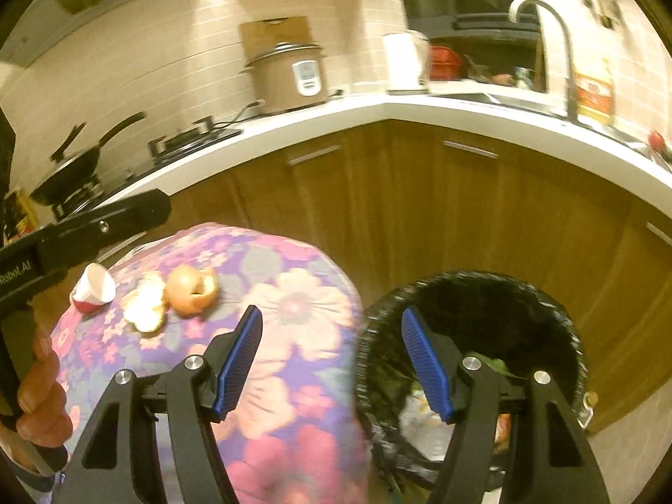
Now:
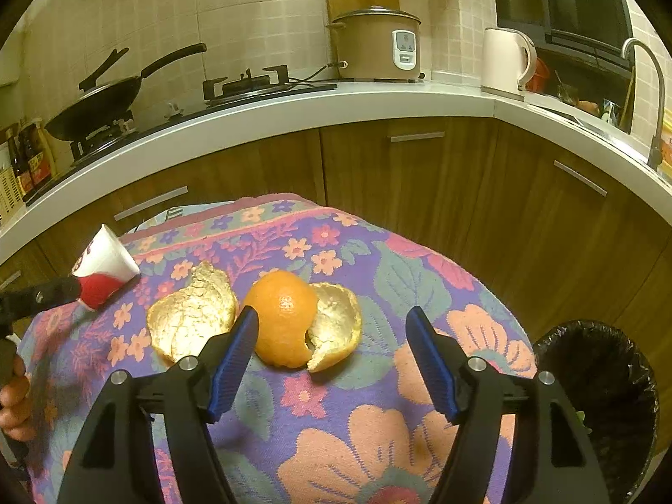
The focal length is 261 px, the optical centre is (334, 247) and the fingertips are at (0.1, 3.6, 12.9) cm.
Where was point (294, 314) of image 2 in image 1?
[186, 283]
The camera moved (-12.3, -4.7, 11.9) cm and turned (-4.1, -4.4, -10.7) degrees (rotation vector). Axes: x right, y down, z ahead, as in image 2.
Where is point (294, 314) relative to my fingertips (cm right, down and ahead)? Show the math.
In image 1: (186, 283)
Lens distortion: too large to triangulate
Depth by eye ≈ 14.4 cm
Right of the camera = (x - centre x) * depth / focal length = (294 - 334) * 14.4 / 261 = -2.2 cm
Down from the camera = (y - centre y) * depth / focal length = (314 - 247) * 14.4 / 261 = 3.7 cm
Offset = (right, down, depth) - fingertips = (-2.2, 3.7, 14.4) - (0.1, 3.6, 12.9) = (-2.3, 0.1, 1.5) cm
Would the fingertips close on that exact spot? maybe
